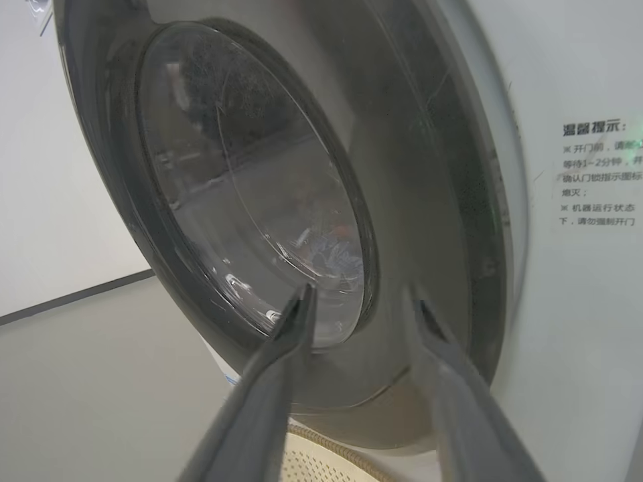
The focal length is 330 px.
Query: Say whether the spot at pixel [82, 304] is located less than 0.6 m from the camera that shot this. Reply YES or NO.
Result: NO
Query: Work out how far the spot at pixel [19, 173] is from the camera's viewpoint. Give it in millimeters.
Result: roughly 1284 mm
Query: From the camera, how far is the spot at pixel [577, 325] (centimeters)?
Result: roughly 13.5 cm
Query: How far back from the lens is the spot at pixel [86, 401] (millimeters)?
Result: roughly 858 mm
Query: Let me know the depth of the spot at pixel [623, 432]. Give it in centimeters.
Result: roughly 14.3 cm
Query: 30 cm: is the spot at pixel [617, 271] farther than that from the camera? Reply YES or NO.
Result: NO
